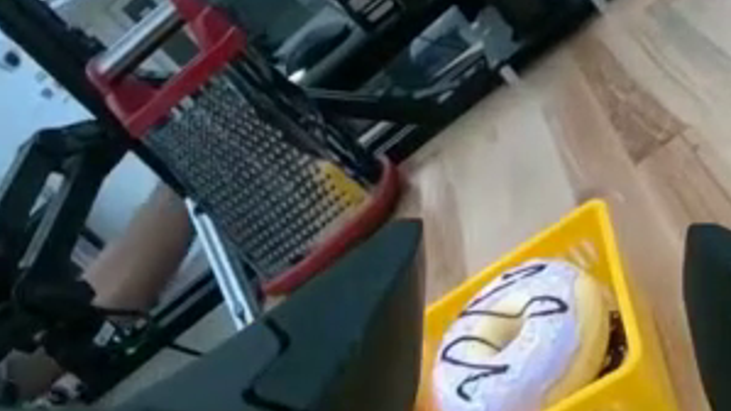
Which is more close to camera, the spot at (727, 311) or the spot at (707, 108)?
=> Of the spot at (727, 311) and the spot at (707, 108), the one in front from the camera's view is the spot at (727, 311).
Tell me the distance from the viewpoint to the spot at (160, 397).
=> As far as I can tell, the spot at (160, 397) is 6.5 centimeters from the camera.
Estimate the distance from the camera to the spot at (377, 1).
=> The estimated depth of the spot at (377, 1) from the camera is 56.9 centimeters.
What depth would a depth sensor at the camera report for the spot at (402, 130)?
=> The spot at (402, 130) appears at a camera distance of 80.2 centimeters.
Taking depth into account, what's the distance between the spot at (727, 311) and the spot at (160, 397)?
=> A string stretched from the spot at (727, 311) to the spot at (160, 397) would measure 6.1 centimeters.
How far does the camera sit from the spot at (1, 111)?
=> The estimated depth of the spot at (1, 111) from the camera is 390.4 centimeters.
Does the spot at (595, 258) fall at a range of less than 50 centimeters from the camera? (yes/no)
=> yes
